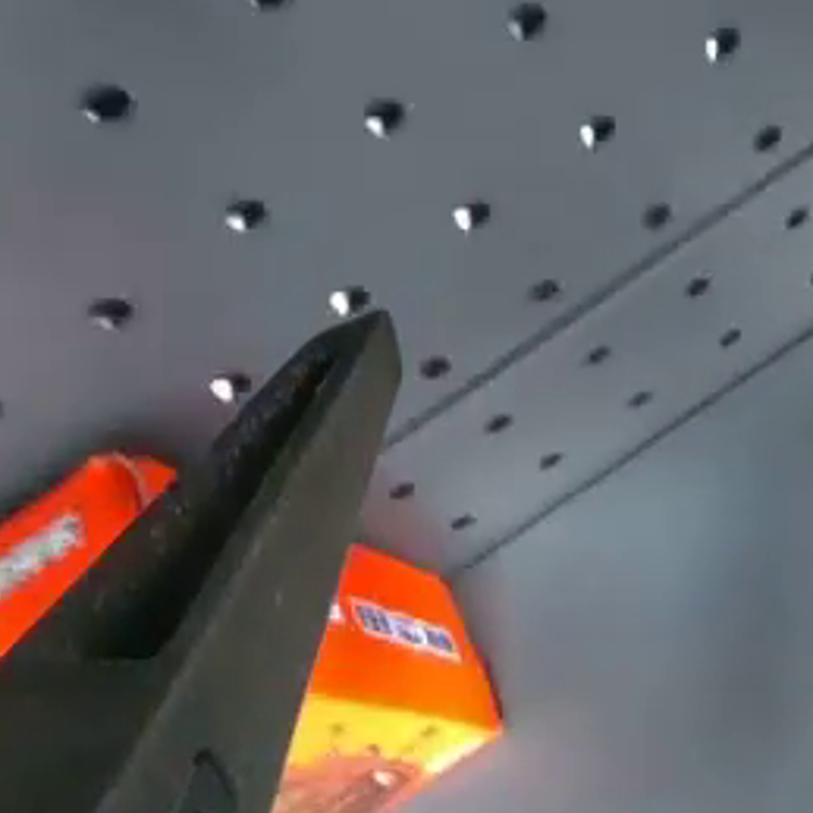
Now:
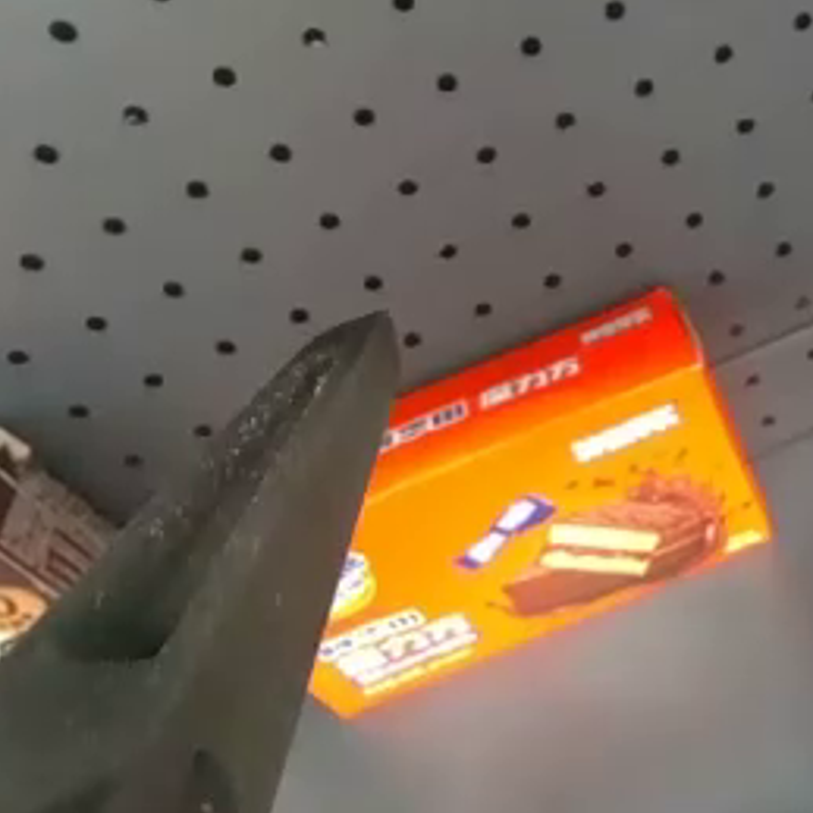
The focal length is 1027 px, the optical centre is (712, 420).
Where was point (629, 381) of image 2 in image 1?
out of view
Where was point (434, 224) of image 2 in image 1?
out of view
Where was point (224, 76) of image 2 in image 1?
out of view
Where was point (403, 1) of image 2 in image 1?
out of view
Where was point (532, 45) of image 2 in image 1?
out of view
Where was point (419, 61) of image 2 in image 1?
out of view
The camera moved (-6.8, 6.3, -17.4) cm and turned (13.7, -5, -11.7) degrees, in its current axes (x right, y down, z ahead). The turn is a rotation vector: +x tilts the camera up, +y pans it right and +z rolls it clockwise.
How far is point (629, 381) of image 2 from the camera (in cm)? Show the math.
Match in image 1: out of view, so can't triangulate
Depth ≈ 30.3 cm
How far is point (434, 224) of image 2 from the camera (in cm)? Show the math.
Match in image 1: out of view, so can't triangulate
Depth ≈ 29.1 cm
